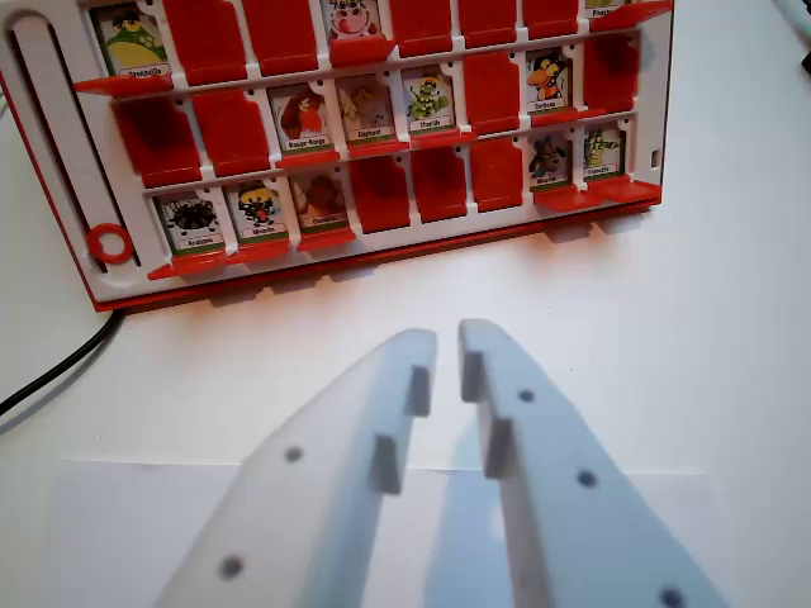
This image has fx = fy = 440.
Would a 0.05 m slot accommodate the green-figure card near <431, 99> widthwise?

Yes

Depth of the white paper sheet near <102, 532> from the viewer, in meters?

0.189 m

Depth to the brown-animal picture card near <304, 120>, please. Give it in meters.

0.212 m

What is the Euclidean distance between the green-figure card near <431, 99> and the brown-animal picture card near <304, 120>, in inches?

2.5 in

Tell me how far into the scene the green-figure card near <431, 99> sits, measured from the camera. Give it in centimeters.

21.7 cm

